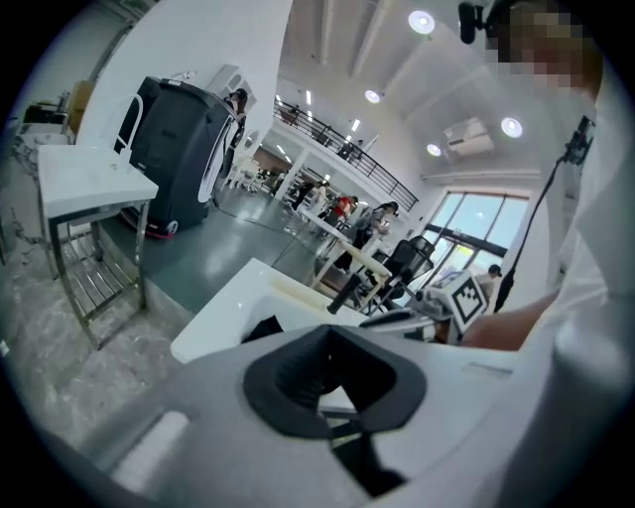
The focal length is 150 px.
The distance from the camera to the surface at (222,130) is 0.82 metres.
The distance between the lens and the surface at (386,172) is 5.75 metres.
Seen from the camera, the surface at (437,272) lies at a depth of 4.20 metres.
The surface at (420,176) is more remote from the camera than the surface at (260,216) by 3.13 metres.
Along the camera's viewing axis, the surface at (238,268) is 1.18 metres out.
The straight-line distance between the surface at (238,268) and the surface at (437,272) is 5.37 metres.
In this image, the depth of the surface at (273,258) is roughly 1.70 metres.
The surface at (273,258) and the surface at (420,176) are 7.37 metres apart.
